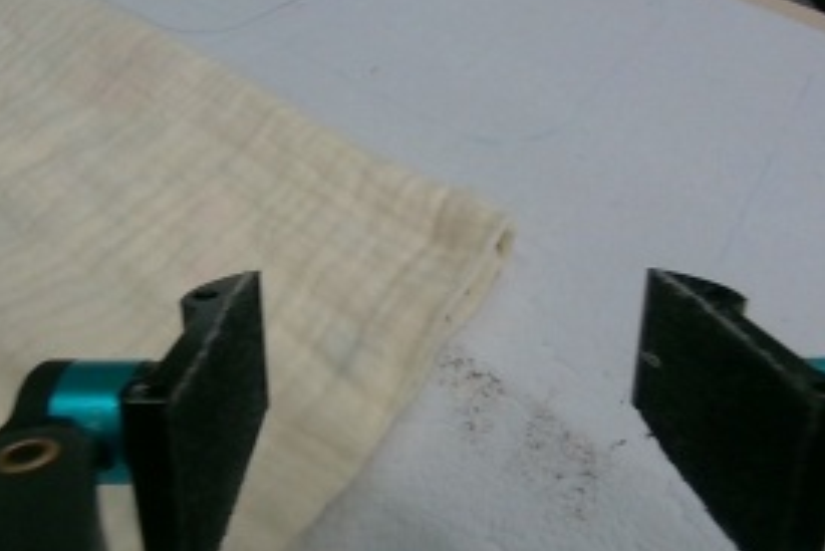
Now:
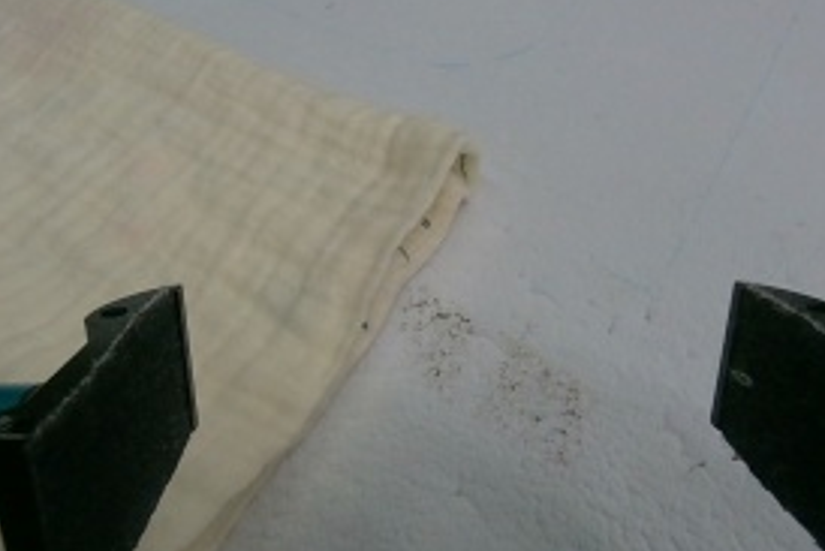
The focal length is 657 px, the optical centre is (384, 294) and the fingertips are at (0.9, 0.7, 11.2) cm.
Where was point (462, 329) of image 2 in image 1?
[493, 389]
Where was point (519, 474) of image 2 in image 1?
[542, 525]
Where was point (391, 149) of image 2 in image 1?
[440, 221]
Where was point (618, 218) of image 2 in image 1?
[631, 299]
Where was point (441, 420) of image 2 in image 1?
[474, 470]
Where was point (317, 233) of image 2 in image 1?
[372, 291]
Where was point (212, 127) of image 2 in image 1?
[273, 180]
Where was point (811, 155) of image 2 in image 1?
[796, 257]
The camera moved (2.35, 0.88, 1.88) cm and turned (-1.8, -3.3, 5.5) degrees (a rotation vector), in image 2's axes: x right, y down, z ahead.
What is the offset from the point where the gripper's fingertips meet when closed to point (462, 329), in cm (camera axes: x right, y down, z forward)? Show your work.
Match in image 1: (493, 389)
Lens distortion: small
With the camera's turn undone = (493, 389) rotated by (1.8, 3.3, -5.5) degrees = (539, 356)
Disparity in x = 539 - 462 = 77 px
Pixels from centre = 539 - 384 = 155 px
Depth = (focal length * move right - pixels from centre * move ahead) / disparity = (657 * 2.35 - 155 * 1.88) / 77 = (1543.95 - 291.4) / 77 = 1252.55 / 77 = 16.3 cm
Right of the camera = (x - centre x) * depth / focal length = (462 - 384) * 16.3 / 657 = 1.9 cm
Down from the camera = (y - centre y) * depth / focal length = (329 - 294) * 16.3 / 657 = 0.9 cm
From the fingertips = (right, down, depth) - fingertips = (1.9, 0.9, 16.3) - (0.9, 0.7, 11.2) = (1.0, 0.2, 5.1) cm
Would closing now pinch that exact spot? no
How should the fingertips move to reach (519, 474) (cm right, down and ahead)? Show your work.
Match in image 1: (542, 525)
Lens distortion: small
With the camera's turn undone = (542, 525) rotated by (1.8, 3.3, -5.5) degrees = (601, 488)
Disparity in x = 601 - 519 = 82 px
Pixels from centre = 601 - 384 = 217 px
Depth = (focal length * move right - pixels from centre * move ahead) / disparity = (657 * 2.35 - 217 * 1.88) / 82 = (1543.95 - 407.96) / 82 = 1135.99 / 82 = 13.9 cm
Right of the camera = (x - centre x) * depth / focal length = (519 - 384) * 13.9 / 657 = 2.9 cm
Down from the camera = (y - centre y) * depth / focal length = (474 - 294) * 13.9 / 657 = 3.8 cm
From the fingertips = (right, down, depth) - fingertips = (2.9, 3.8, 13.9) - (0.9, 0.7, 11.2) = (2.0, 3.1, 2.7) cm
Would closing now pinch that exact spot? no
